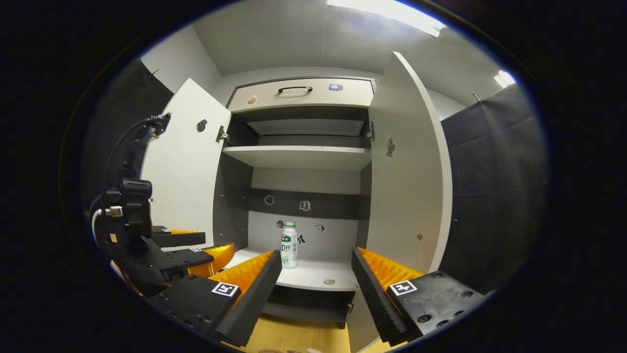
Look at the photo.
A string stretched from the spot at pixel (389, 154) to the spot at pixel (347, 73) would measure 1732 mm.
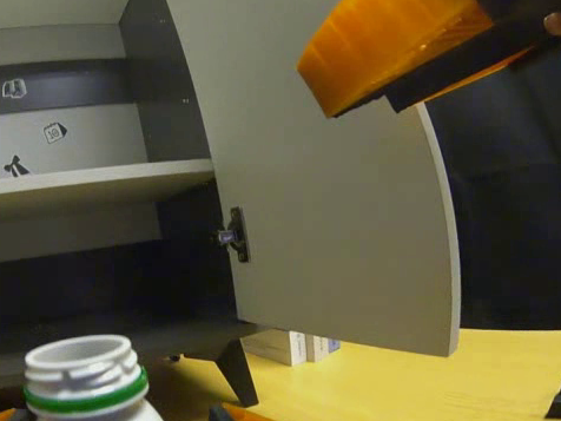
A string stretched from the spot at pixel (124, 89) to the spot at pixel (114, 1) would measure 214 mm.
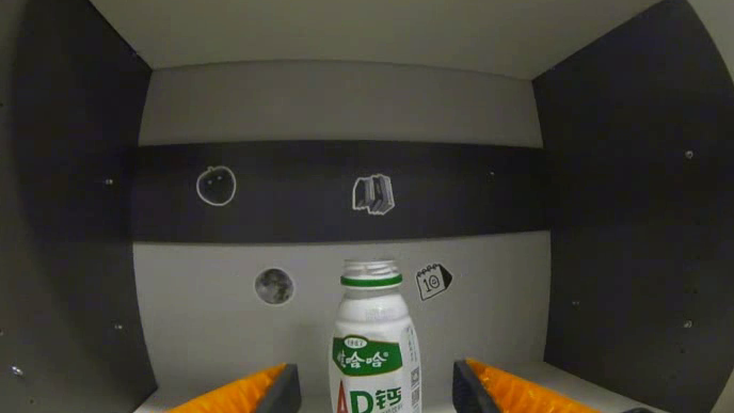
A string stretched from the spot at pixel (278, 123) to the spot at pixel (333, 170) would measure 86 mm.
